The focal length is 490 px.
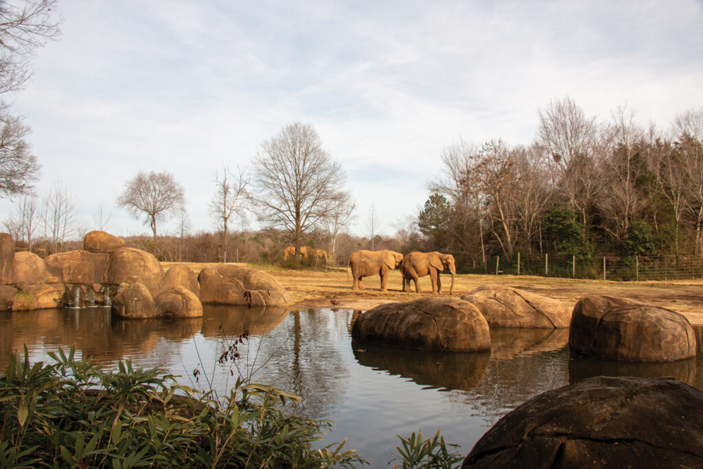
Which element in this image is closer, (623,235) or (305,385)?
(305,385)

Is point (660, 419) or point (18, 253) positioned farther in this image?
point (18, 253)

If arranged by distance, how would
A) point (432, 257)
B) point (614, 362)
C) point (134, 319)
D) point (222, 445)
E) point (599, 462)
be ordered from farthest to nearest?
1. point (432, 257)
2. point (134, 319)
3. point (614, 362)
4. point (222, 445)
5. point (599, 462)

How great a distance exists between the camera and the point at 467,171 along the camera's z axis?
4166 centimetres

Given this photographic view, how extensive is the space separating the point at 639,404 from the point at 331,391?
4.10 m

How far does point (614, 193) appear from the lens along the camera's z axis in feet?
115

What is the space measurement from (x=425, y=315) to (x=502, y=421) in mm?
6029

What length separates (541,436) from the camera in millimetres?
2988

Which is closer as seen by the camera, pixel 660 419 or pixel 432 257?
pixel 660 419

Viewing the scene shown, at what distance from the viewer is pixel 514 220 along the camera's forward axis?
40.2 meters

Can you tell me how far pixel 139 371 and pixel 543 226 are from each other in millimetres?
38603

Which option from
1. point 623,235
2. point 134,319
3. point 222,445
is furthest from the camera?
point 623,235

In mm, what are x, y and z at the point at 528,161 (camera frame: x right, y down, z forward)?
(15804, -6567, 43781)

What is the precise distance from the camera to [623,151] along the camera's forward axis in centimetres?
3962

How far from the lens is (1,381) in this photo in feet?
10.7

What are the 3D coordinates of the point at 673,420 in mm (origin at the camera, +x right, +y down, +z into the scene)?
(1966, 1137, 2994)

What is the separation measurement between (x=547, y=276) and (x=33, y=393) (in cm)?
3409

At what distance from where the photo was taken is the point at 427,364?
8.16 meters

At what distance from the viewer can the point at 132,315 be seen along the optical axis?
13719 mm

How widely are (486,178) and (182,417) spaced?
39.1 m

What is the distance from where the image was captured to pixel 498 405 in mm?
5945

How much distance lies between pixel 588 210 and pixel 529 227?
4.52m

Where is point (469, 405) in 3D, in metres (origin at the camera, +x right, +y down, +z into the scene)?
(1.44, 2.09, 5.99)
